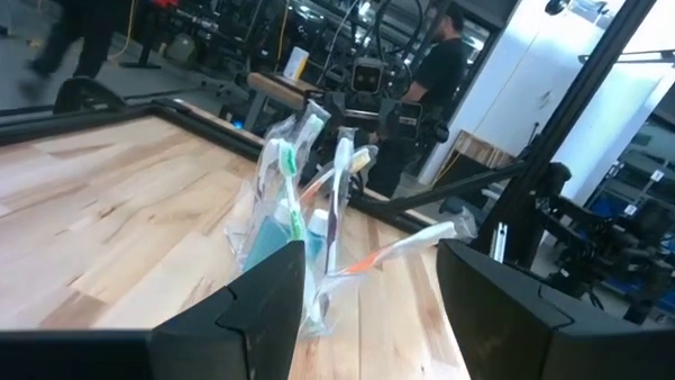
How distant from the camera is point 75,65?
3.220m

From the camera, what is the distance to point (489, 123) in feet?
15.672

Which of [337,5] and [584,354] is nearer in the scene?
[584,354]

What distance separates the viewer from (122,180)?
18.06 inches

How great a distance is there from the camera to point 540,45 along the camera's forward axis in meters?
4.350

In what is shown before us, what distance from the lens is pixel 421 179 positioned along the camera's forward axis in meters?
5.004

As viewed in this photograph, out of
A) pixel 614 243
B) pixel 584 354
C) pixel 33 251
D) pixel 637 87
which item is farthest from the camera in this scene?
pixel 637 87

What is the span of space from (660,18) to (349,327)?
13.944ft

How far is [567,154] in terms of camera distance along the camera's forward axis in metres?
4.052

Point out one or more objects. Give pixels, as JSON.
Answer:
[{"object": "cup", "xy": [271, 242]}]

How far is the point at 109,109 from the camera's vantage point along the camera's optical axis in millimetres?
594

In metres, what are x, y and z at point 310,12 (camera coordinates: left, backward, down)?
(0.315, -4.241, -2.070)

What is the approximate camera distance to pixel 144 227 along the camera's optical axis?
0.396 metres

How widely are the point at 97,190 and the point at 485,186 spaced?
0.649 m

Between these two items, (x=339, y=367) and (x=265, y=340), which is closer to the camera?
(x=265, y=340)

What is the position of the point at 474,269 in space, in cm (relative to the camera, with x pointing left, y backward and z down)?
(-3.1, -8.3, 1.8)

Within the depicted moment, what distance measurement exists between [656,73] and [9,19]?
6.277 metres

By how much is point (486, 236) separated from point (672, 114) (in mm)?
5258
